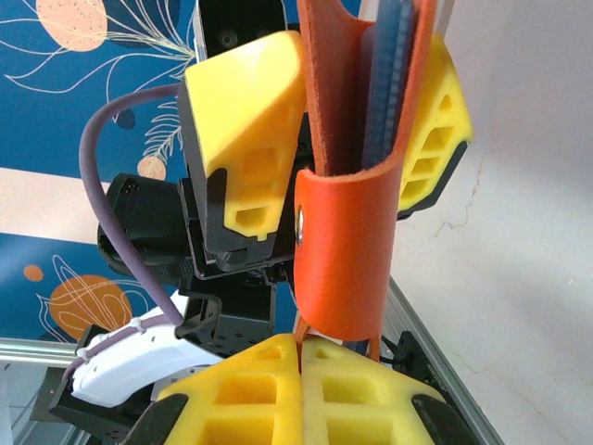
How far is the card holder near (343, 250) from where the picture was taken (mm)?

69

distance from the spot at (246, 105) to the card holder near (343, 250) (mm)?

44

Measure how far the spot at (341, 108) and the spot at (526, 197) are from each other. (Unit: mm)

349

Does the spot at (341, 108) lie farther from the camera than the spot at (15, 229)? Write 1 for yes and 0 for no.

0

